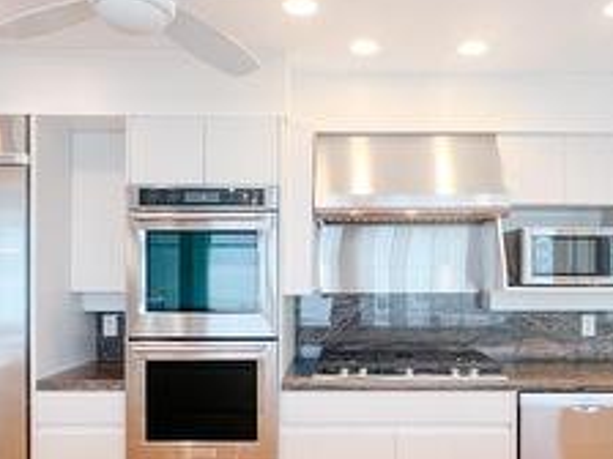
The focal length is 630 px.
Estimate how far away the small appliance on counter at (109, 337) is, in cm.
345.3
